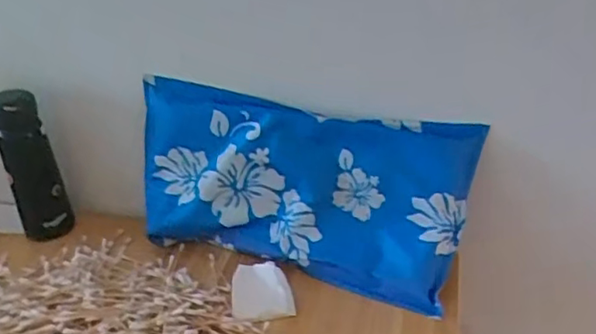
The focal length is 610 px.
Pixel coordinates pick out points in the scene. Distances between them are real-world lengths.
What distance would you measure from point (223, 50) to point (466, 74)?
0.224 meters

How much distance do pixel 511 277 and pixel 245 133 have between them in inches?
14.74

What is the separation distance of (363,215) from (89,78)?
35.3 cm

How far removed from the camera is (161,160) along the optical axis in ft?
2.275

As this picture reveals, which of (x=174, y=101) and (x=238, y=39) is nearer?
(x=238, y=39)

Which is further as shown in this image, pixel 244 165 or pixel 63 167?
pixel 63 167

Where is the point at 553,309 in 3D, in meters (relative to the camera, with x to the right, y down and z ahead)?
(0.316, 0.177, 0.755)

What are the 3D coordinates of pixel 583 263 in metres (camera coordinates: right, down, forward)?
(0.336, 0.114, 0.718)

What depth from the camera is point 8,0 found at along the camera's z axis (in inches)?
25.87

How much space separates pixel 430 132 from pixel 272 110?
160 millimetres

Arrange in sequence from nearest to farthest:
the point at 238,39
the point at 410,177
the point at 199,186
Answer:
the point at 238,39
the point at 410,177
the point at 199,186

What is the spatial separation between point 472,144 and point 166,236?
358 millimetres

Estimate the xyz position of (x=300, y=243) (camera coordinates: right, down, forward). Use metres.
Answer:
(0.003, 0.083, 0.659)

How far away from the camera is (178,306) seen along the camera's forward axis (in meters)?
0.602

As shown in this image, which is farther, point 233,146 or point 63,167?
point 63,167

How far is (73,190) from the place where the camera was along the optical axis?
75.8 centimetres

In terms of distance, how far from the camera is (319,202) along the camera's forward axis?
0.648 metres

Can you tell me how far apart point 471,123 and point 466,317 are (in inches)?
11.92

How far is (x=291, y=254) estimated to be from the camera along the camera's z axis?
0.660m

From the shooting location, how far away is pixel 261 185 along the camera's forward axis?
656mm

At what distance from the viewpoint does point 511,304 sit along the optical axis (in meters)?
0.763

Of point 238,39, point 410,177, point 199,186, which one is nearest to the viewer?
point 238,39

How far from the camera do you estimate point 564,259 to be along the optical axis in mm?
720
